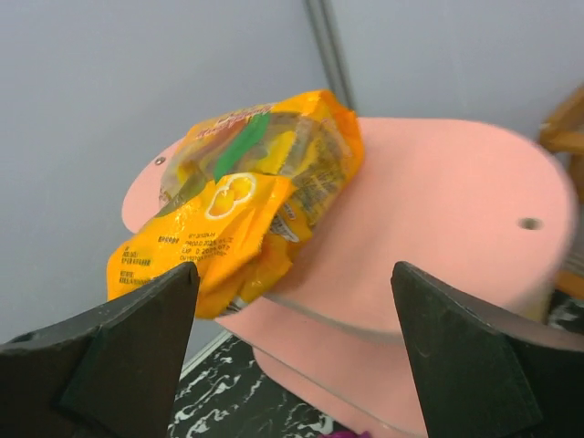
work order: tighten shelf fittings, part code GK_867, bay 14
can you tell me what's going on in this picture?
a shiny orange-yellow bag is lying over the edge of a pink board with rounded corners, and there's another pink board underneath it. two dark gripper fingers poke in from the bottom, with a plain pale grey surface behind everything. something brown and blurry shows at the right edge.
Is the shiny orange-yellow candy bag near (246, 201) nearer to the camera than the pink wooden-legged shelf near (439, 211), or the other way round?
shiny orange-yellow candy bag
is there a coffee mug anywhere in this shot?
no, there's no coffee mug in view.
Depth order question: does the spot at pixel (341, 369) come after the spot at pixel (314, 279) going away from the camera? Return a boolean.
true
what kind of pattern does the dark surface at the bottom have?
black with pale speckles
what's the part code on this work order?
GK_867
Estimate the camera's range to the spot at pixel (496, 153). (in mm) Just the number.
229
